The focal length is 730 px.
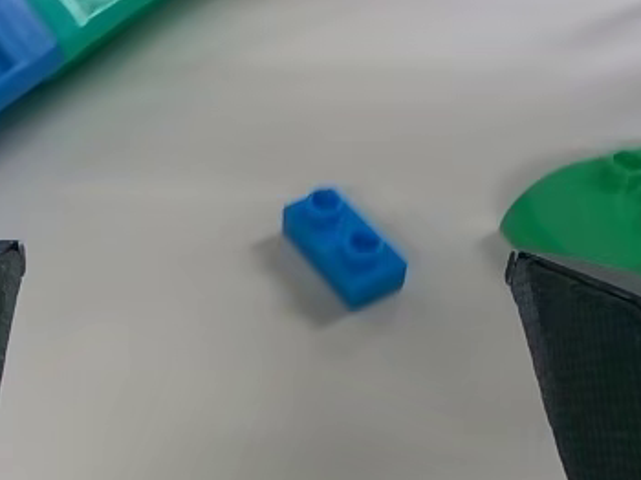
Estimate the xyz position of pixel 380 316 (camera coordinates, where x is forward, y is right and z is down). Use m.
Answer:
(0.169, 0.013, 0.017)

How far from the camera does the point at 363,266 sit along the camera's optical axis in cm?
16.8

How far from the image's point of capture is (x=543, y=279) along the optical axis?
3.89 inches

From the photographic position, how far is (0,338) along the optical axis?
88 mm

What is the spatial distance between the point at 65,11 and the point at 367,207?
102mm

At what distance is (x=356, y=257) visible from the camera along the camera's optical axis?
0.552ft

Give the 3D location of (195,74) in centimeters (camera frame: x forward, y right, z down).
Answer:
(23.6, -4.2, -5.5)

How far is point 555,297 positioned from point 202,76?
166 millimetres

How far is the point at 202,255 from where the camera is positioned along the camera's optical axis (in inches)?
7.01

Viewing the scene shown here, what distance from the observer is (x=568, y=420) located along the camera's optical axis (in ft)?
0.303

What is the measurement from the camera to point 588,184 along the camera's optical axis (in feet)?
0.594

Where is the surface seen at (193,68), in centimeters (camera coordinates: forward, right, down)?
(23.8, -4.3, -5.8)

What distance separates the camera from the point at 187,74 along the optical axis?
9.28 inches

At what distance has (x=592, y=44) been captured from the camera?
24.2cm

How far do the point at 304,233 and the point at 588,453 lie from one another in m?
0.100
